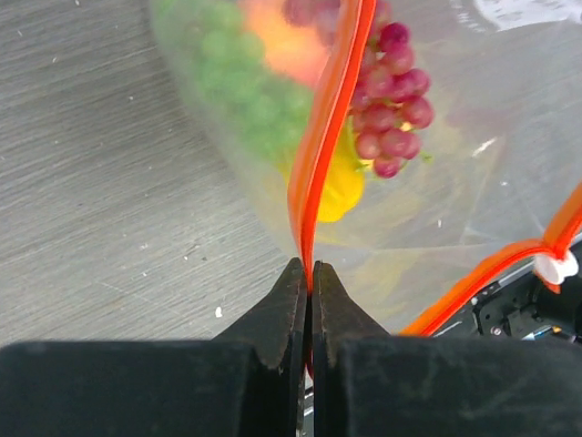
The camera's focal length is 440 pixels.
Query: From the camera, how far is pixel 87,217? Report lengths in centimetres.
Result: 33.6
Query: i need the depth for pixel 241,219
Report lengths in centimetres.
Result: 37.5
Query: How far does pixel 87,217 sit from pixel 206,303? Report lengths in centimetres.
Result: 11.8
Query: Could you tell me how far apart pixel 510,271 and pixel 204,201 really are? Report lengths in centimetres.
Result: 35.4
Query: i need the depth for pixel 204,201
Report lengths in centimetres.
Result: 36.2
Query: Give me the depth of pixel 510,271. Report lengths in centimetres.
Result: 48.5
